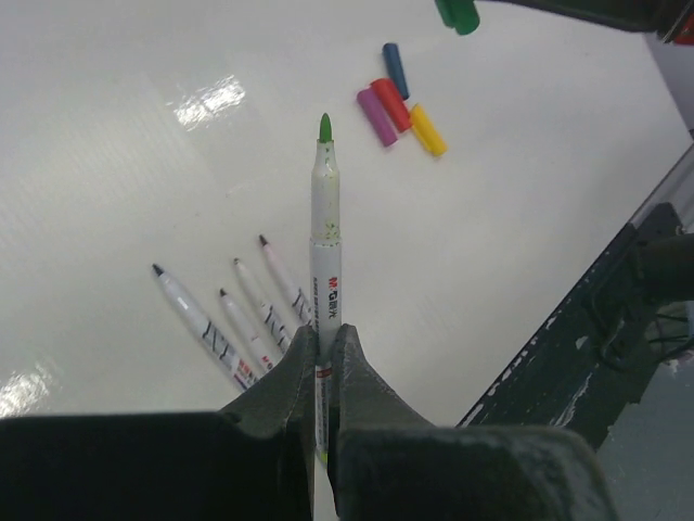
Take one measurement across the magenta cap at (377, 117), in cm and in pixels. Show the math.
Actual size ≈ 4.2 cm
Edges: (362, 90), (392, 143)
Apparent size = √((392 − 362)² + (143 − 90)²) = 61 px
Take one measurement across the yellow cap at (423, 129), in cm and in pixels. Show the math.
Actual size ≈ 4.0 cm
Edges: (411, 110), (440, 154)
Apparent size = √((440 − 411)² + (154 − 110)²) = 53 px
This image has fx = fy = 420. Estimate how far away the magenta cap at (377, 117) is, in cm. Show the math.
Distance = focal length × actual size / apparent size = 420 × 4.2 / 61 = 28.9 cm
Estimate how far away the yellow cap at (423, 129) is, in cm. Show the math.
Distance = focal length × actual size / apparent size = 420 × 4.0 / 53 = 31.7 cm
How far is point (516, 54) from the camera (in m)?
0.40
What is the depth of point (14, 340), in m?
0.19
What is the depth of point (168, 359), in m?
0.22
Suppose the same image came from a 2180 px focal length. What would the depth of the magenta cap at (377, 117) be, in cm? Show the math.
Distance = focal length × actual size / apparent size = 2180 × 4.2 / 61 = 150.1 cm
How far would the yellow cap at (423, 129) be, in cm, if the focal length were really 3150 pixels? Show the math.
Distance = focal length × actual size / apparent size = 3150 × 4.0 / 53 = 237.7 cm
